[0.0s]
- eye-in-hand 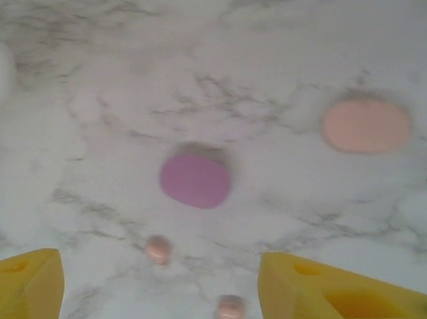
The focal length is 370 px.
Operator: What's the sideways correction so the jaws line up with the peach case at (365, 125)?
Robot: To line the gripper up with the peach case at (365, 125), it needs to move 15.6 centimetres to the right.
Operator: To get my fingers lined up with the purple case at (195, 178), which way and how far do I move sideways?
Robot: Lining my fingers up with the purple case at (195, 178) takes a sideways move of 2.9 centimetres to the right.
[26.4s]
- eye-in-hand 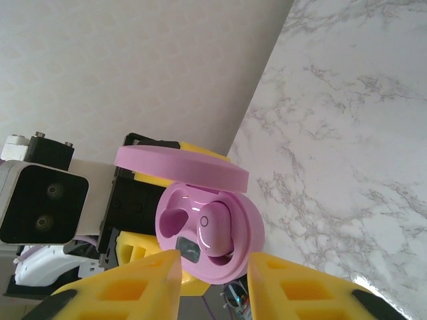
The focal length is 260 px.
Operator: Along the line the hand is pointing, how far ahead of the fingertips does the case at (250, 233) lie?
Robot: Projected onto the approach axis, the distance from the fingertips to the case at (250, 233) comes to 0.8 centimetres.
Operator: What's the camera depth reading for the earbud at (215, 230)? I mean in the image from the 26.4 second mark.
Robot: The distance between the lens and the earbud at (215, 230) is 10.0 centimetres.
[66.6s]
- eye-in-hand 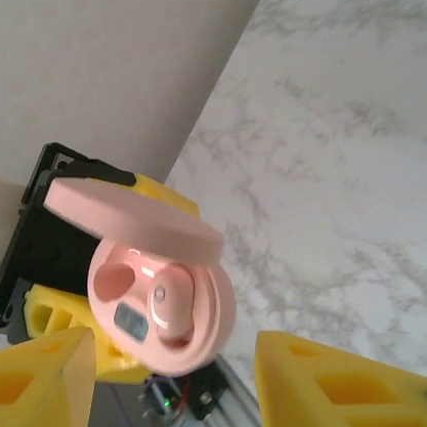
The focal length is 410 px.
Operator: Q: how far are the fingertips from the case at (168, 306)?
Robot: The separation between the fingertips and the case at (168, 306) measures 2.5 centimetres.
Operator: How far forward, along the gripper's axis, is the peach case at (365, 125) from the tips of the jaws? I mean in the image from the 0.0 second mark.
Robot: Along the gripper's pointing direction, the peach case at (365, 125) lies ahead of the fingertips by 18.5 centimetres.
